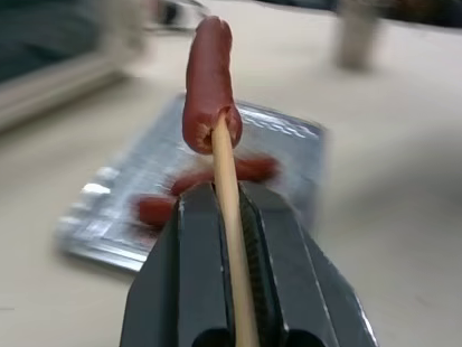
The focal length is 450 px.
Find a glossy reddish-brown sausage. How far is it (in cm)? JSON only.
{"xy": [154, 208], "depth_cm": 25.8}
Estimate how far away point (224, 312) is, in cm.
6.1
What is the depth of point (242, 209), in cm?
8.7
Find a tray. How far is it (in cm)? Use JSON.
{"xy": [100, 228], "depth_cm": 25.8}
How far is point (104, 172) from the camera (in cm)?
31.1
